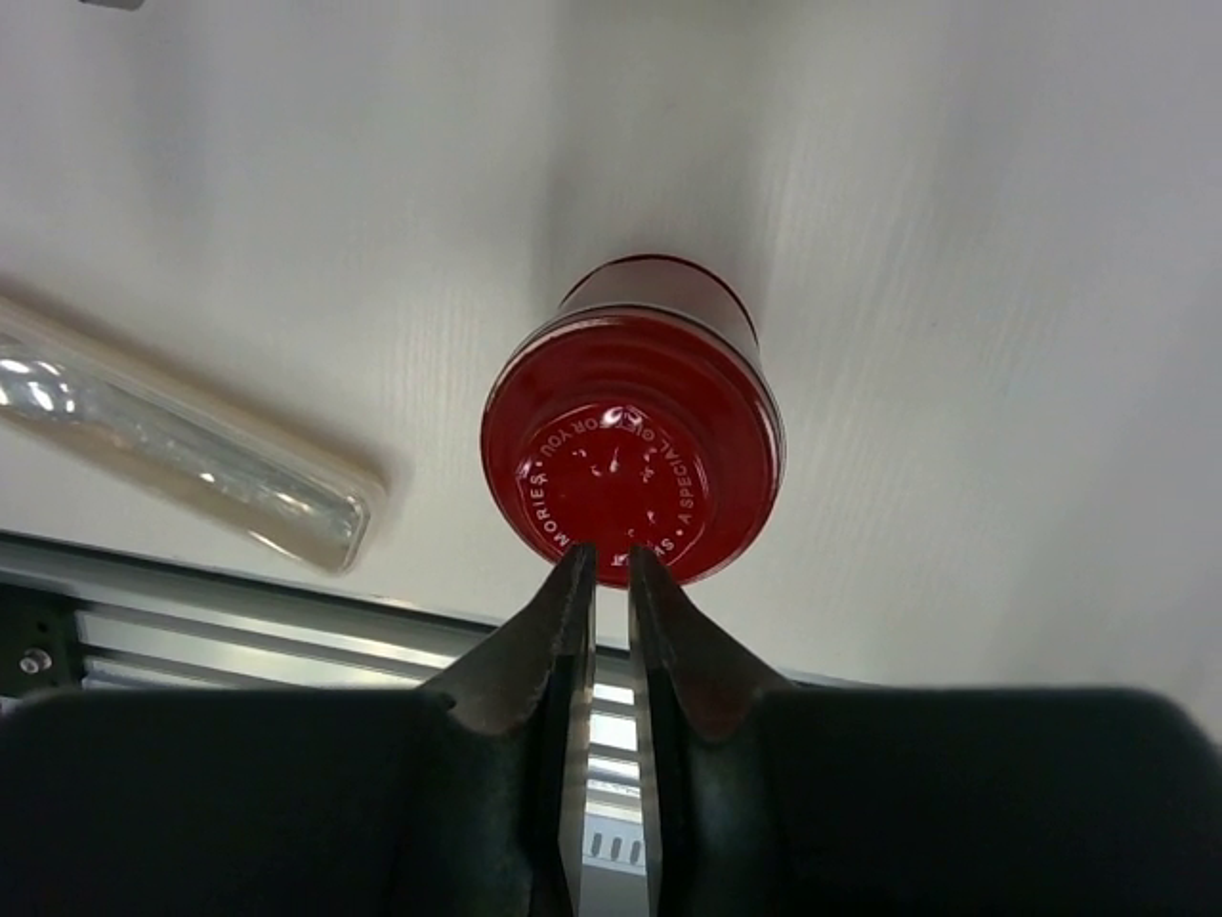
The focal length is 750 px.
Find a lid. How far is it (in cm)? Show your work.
Location: (634, 430)
Endpoints: (498, 383), (770, 510)
Size in pixels = sqrt((770 - 498)^2 + (510 - 383)^2) = 300 px
True size ≈ 8.2 cm
Depth = focal length * true size / size in pixels = 750 * 8.2 / 300 = 20.5 cm
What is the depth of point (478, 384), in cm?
31.6
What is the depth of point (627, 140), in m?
0.27
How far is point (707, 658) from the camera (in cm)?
9.0
